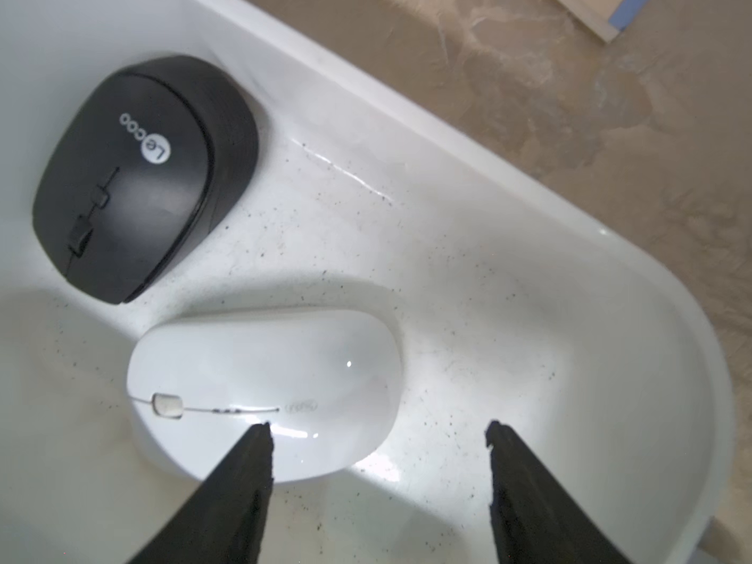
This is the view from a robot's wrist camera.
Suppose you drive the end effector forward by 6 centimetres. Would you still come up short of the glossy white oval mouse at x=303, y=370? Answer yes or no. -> No.
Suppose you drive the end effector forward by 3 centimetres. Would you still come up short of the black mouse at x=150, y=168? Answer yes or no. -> Yes.
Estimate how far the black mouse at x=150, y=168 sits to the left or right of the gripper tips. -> Left: 8.4 centimetres.
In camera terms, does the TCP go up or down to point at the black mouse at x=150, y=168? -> Up.
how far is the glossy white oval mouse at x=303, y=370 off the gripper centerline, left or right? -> Left: 2.9 centimetres.
